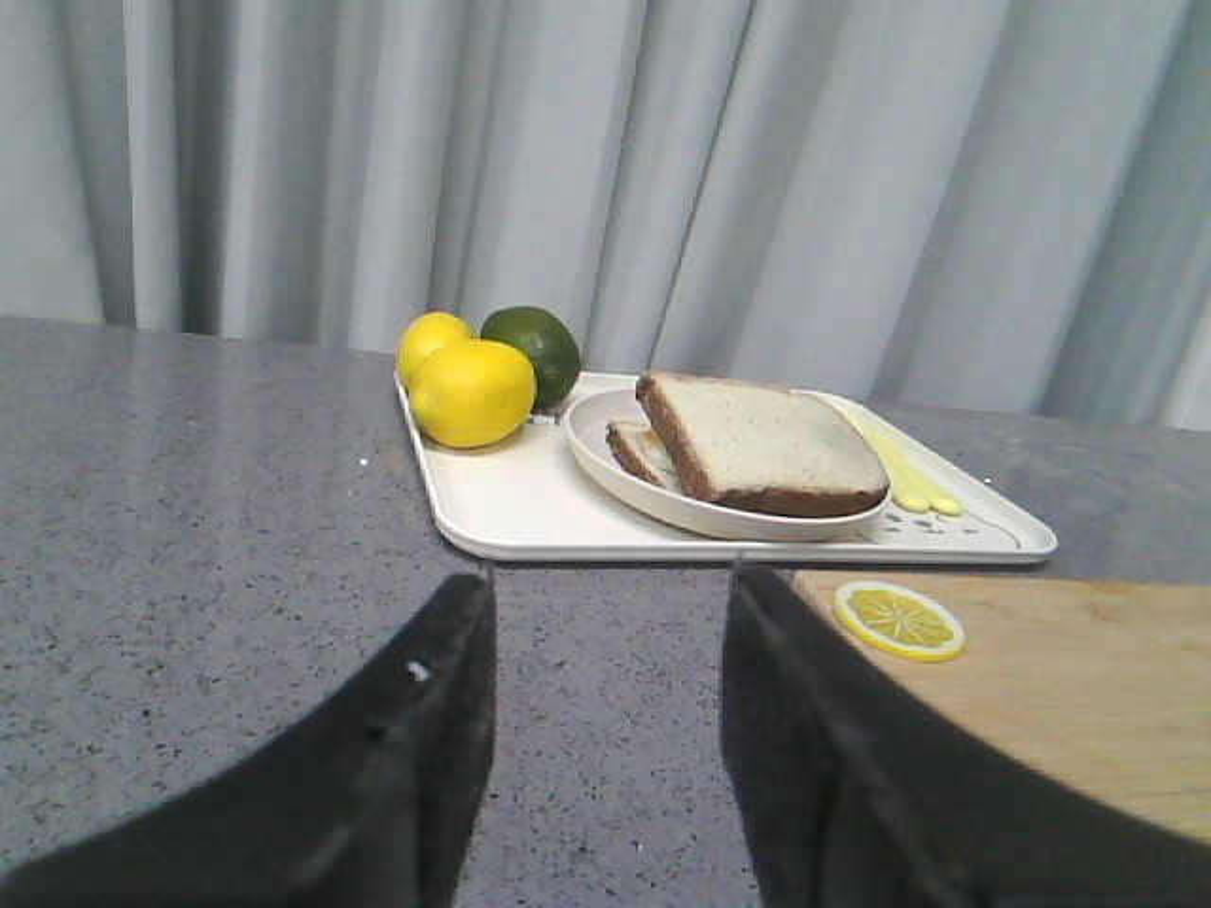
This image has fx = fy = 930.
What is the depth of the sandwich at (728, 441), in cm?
56.7
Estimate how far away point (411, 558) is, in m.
0.432
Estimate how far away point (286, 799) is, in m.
0.068
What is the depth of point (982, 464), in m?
0.721
